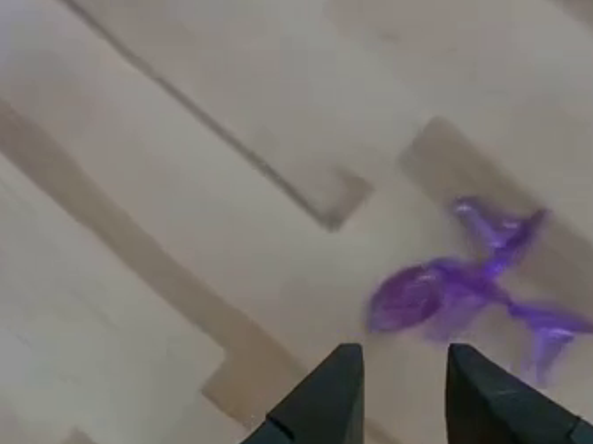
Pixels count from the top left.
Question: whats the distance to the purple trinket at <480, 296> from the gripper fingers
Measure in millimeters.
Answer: 52 mm

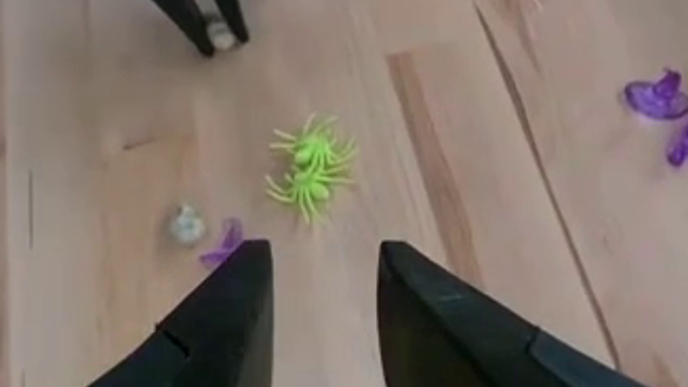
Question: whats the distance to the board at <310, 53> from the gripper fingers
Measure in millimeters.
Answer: 205 mm

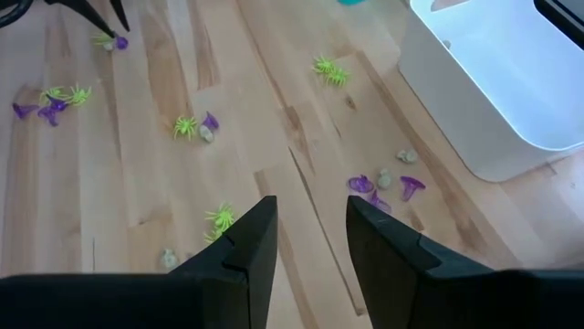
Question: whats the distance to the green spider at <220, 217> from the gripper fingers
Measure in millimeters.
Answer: 190 mm

